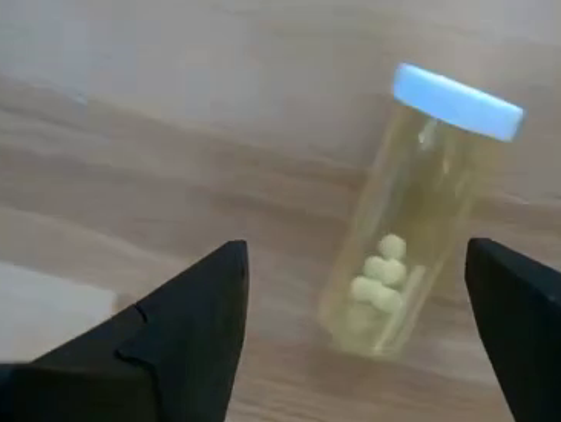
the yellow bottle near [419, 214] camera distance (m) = 0.12
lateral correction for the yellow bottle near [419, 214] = right
